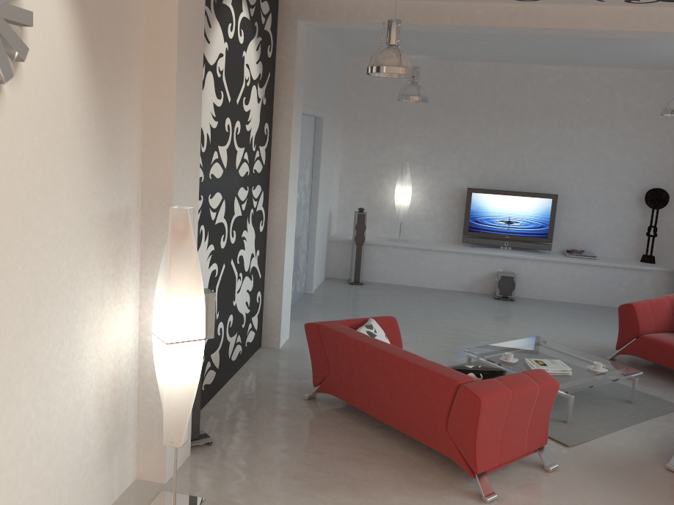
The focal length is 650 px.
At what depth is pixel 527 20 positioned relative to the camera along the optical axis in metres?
5.89

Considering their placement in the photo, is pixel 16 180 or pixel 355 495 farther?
pixel 355 495

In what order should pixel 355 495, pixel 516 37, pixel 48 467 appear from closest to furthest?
pixel 48 467, pixel 355 495, pixel 516 37

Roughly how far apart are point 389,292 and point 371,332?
14.5 feet

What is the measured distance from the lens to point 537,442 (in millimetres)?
4622

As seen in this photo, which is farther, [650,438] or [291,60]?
[291,60]

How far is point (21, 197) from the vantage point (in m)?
2.72

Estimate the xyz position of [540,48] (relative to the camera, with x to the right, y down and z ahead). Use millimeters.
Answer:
(2615, -2617, 8384)

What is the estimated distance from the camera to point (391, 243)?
10128 millimetres

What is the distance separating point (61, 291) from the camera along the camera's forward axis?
3081mm

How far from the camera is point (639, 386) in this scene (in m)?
6.45

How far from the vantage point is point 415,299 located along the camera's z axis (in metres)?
9.33

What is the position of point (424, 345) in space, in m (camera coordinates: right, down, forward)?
(0.97, 1.03, 7.26)

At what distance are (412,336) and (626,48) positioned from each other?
437cm

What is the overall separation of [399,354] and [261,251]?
235 cm

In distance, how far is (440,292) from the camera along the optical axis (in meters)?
9.90

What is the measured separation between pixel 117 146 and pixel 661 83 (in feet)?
29.0

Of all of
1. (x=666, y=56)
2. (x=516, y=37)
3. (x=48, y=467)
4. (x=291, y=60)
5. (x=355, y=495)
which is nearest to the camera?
(x=48, y=467)

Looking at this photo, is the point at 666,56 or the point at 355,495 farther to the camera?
the point at 666,56

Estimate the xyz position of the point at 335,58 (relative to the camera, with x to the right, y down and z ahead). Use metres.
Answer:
(-0.03, -2.80, 9.36)

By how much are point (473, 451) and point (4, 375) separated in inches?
110

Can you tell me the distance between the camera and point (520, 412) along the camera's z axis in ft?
14.3

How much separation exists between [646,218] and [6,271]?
958 cm
